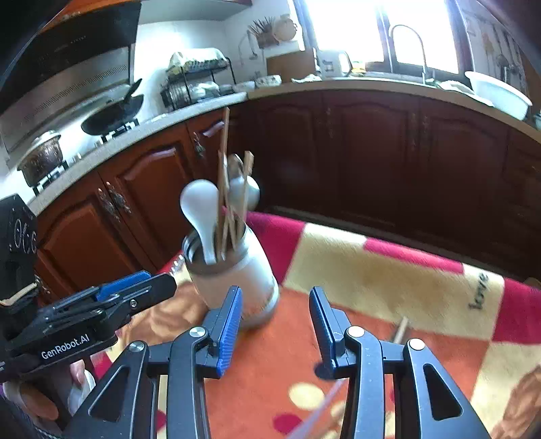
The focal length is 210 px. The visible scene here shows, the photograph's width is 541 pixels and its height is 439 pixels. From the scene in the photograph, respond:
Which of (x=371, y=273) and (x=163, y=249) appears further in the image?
(x=163, y=249)

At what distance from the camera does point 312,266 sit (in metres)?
0.304

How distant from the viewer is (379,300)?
0.810ft

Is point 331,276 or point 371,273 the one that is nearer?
point 371,273

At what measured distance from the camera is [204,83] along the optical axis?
995mm

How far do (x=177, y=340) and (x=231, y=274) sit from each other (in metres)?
0.139

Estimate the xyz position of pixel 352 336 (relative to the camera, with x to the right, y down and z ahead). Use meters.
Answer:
(0.033, 0.040, 0.076)

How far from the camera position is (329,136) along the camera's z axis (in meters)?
0.828

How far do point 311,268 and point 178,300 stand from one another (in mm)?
237

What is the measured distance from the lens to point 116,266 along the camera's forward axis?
619 millimetres

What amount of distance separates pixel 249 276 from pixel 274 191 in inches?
42.56

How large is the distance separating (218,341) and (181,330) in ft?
0.853

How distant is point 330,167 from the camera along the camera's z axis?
933 millimetres

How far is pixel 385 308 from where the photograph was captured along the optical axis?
23.9 centimetres

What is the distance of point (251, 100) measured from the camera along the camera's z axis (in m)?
0.891

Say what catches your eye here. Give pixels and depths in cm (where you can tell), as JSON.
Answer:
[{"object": "pale counter", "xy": [338, 86], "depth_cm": 63.3}, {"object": "dish rack", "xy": [200, 84], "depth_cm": 95.7}, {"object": "faucet", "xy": [424, 58]}, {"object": "white basin", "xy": [497, 93]}, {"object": "wok", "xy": [112, 115]}]

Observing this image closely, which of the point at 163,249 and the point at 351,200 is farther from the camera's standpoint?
the point at 351,200

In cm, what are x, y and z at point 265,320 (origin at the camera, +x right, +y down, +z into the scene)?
(-1.0, 11.1, 27.1)
